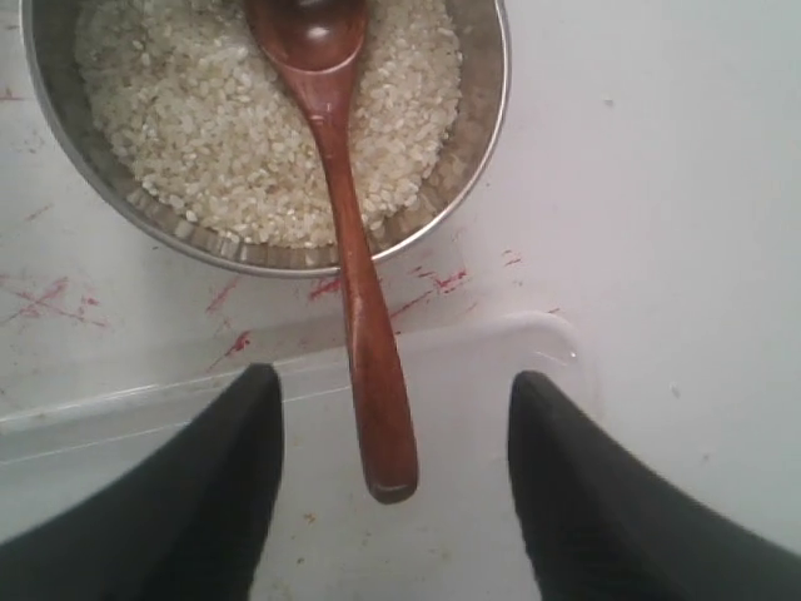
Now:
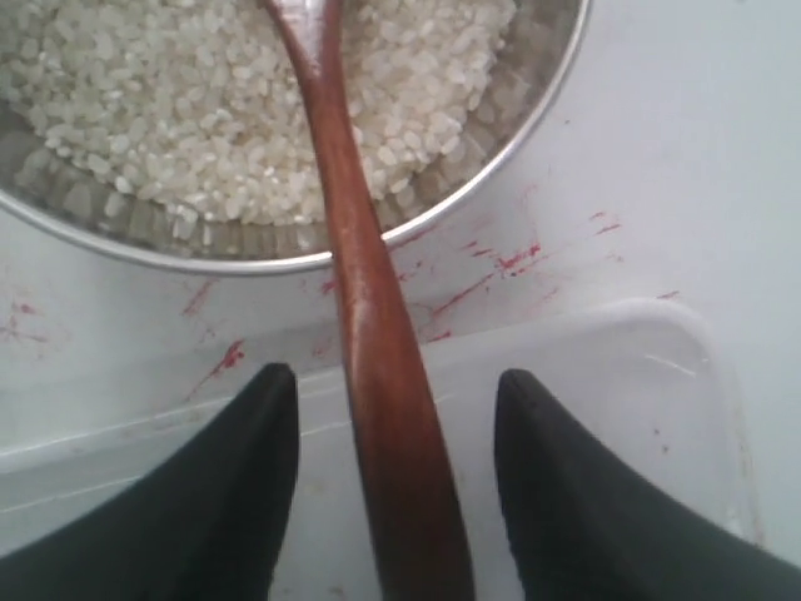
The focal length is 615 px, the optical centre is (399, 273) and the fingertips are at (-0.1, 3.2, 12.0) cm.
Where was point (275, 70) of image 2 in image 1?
[300, 146]
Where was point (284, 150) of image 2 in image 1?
[302, 199]
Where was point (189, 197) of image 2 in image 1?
[236, 226]
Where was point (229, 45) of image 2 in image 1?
[271, 128]
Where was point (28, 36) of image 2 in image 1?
[136, 114]
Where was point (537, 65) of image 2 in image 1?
[469, 153]
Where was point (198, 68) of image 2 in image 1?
[249, 142]
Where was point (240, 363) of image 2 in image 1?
[247, 348]
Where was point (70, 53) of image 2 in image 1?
[163, 126]
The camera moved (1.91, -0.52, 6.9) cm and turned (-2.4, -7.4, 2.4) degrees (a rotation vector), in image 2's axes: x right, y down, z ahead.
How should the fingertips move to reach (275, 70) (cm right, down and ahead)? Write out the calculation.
Match in image 1: (300, 146)
Lens distortion: small
Corrected for the turn = (300, 146) rotated by (2.4, 7.4, -2.4) degrees = (374, 123)
Disparity in x = 374 − 275 = 99 px
Pixels from centre = 374 − 399 = -25 px
Depth = (focal length × move right − pixels from centre × move ahead) ÷ disparity = (615 × 1.91 − (-25) × 6.9) ÷ 99 = (1174.65 − (-172.5)) ÷ 99 = 1347.15 ÷ 99 = 13.6 cm
Right of the camera = (x − centre x) × depth ÷ focal length = (275 − 399) × 13.6 ÷ 615 = -2.7 cm
Down from the camera = (y − centre y) × depth ÷ focal length = (70 − 273) × 13.6 ÷ 615 = -4.5 cm
Offset = (right, down, depth) − fingertips = (-2.7, -4.5, 13.6) − (-0.1, 3.2, 12.0) = (-2.6, -7.7, 1.6) cm
Between the fingers? no
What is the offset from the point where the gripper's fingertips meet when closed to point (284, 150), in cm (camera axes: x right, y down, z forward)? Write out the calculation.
Match in image 1: (302, 199)
Lens distortion: small
Corrected for the turn = (302, 199) rotated by (2.4, 7.4, -2.4) degrees = (378, 176)
Disparity in x = 378 − 284 = 94 px
Pixels from centre = 378 − 399 = -21 px
Depth = (focal length × move right − pixels from centre × move ahead) ÷ disparity = (615 × 1.91 − (-21) × 6.9) ÷ 94 = (1174.65 − (-144.9)) ÷ 94 = 1319.55 ÷ 94 = 14.0 cm
Right of the camera = (x − centre x) × depth ÷ focal length = (284 − 399) × 14.0 ÷ 615 = -2.6 cm
Down from the camera = (y − centre y) × depth ÷ focal length = (150 − 273) × 14.0 ÷ 615 = -2.8 cm
Offset = (right, down, depth) − fingertips = (-2.6, -2.8, 14.0) − (-0.1, 3.2, 12.0) = (-2.5, -6.0, 2.0) cm
Between the fingers? no
